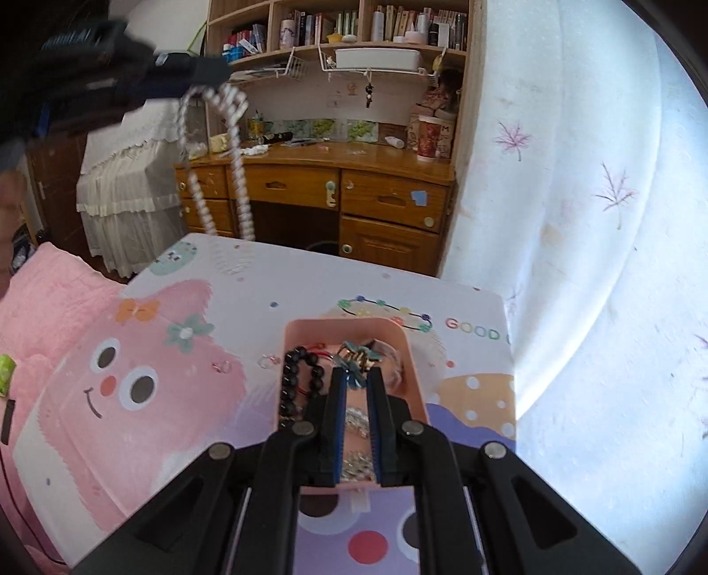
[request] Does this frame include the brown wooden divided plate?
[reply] no
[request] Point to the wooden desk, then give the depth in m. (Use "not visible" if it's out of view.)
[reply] (x=310, y=159), 0.770 m
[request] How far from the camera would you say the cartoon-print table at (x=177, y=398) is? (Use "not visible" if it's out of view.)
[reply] Its depth is about 0.248 m.
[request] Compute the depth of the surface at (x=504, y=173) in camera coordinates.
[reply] It's roughly 0.348 m from the lens.
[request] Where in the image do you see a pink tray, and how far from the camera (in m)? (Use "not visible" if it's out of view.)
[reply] (x=409, y=376), 0.257 m
